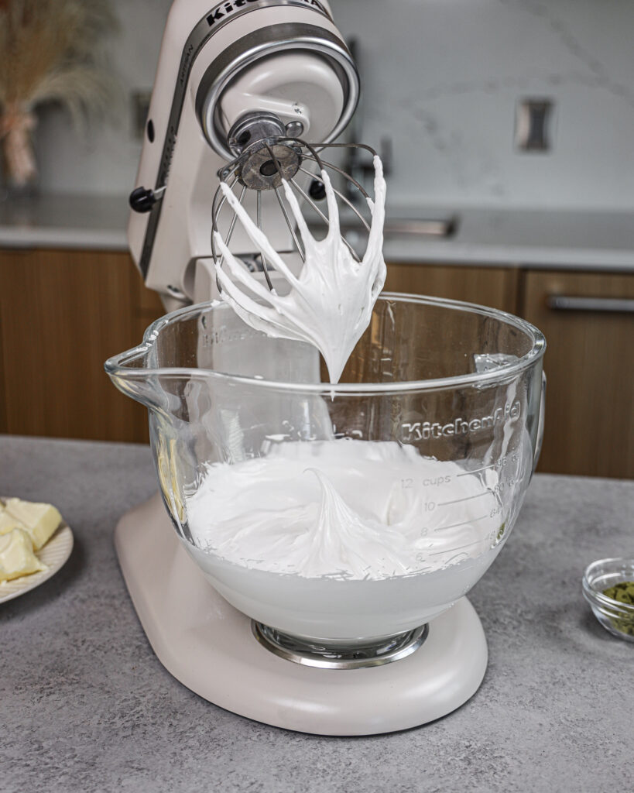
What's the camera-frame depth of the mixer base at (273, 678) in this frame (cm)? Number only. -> 74.5
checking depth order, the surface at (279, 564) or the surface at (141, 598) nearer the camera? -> surface at (279, 564)
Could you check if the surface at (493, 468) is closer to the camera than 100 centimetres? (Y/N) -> Y
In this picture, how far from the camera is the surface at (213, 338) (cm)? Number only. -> 83.4
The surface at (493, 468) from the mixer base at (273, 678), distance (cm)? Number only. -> 17.2
